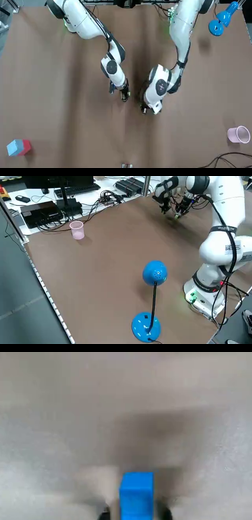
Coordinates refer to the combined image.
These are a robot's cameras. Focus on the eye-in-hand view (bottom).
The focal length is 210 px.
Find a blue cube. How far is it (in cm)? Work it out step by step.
Pixel: (136, 497)
Edges: (119, 515), (153, 515)
Size in the image = 153 - 119 = 34 px
Actual size: about 2.0 cm
Depth = focal length * actual size / size in the image = 210 * 2.0 / 34 = 12.4 cm
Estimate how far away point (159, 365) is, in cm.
11.6
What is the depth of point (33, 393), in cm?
12.5
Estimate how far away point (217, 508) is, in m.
0.148
